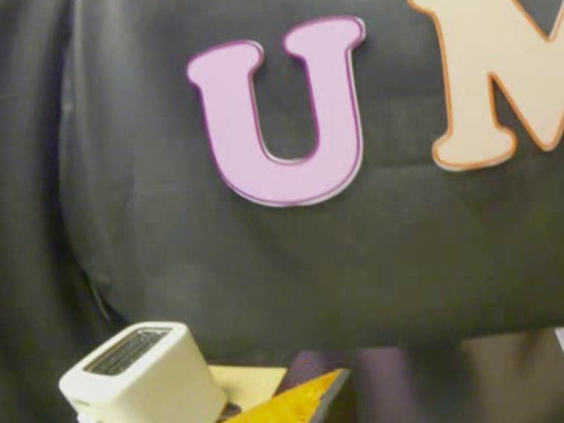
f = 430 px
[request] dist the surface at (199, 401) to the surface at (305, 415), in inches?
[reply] 20.4 in.
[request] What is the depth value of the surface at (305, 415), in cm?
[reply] 11.5 cm.
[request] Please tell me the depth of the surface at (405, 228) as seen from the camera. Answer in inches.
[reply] 23.9 in.
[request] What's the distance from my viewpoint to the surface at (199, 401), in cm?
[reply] 55.8 cm.
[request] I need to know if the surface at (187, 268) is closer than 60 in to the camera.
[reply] Yes.
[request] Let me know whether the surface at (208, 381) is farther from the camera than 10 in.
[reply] Yes.
